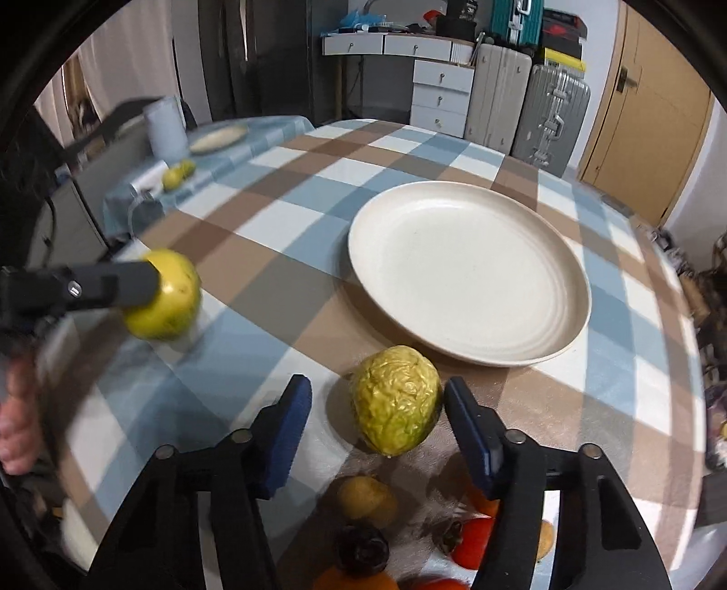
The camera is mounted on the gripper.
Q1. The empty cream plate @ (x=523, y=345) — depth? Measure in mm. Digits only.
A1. 177

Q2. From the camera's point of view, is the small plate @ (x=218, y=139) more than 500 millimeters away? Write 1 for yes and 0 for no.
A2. 1

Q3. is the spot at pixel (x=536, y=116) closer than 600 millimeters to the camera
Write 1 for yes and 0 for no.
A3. 0

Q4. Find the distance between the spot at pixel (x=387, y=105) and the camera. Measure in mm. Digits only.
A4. 1774

